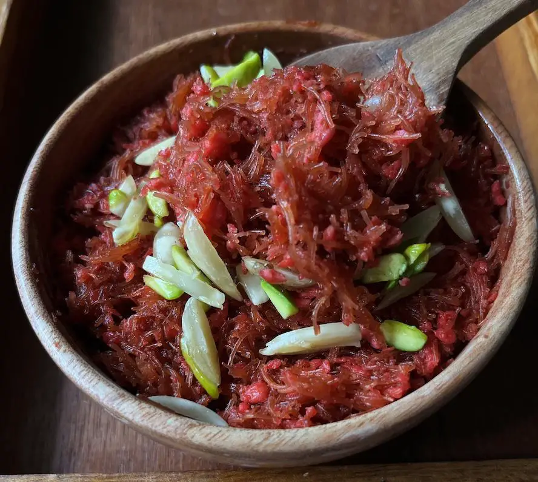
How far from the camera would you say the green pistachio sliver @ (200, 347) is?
171 mm

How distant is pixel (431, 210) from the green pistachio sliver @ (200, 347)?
61 mm

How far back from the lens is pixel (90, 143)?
205 mm

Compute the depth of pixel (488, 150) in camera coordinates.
190 mm

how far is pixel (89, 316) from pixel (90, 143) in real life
49 mm

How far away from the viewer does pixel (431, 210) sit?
180 mm

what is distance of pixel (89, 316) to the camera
181 mm

